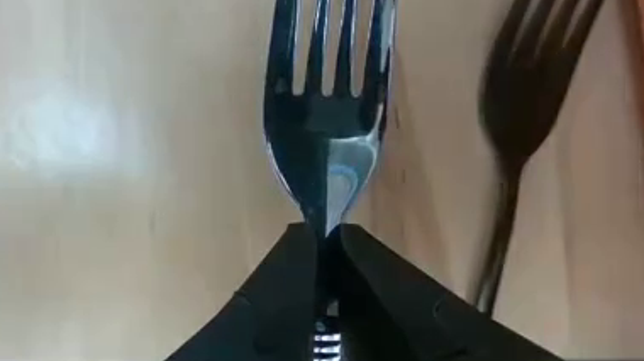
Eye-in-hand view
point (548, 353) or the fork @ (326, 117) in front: Point (548, 353)
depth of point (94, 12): 12.7 centimeters
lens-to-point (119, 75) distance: 12.9 centimeters
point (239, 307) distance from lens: 7.1 centimeters
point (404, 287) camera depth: 8.0 centimeters
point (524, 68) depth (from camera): 14.9 centimeters
